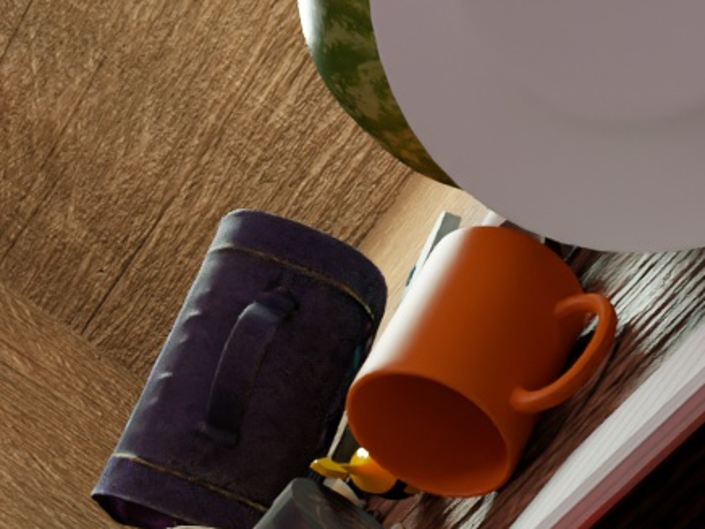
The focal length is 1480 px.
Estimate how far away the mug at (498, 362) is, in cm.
64.3
